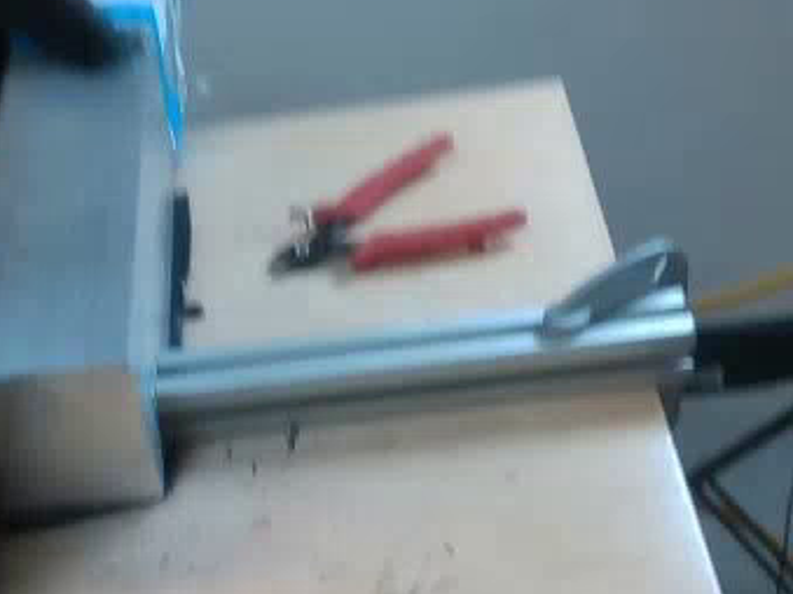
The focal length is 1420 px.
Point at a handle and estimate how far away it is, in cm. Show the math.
Location: (398, 246)
Edges: (352, 256), (522, 226)
Span in pixels = sqrt((522 - 352)**2 + (256 - 226)**2) = 173 px
Real span ~ 9.1 cm
Distance = focal length * real span / span in pixels = 1420 * 9.1 / 173 = 74.7 cm
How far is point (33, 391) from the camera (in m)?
0.581
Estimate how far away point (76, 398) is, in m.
0.585
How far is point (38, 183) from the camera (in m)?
0.685
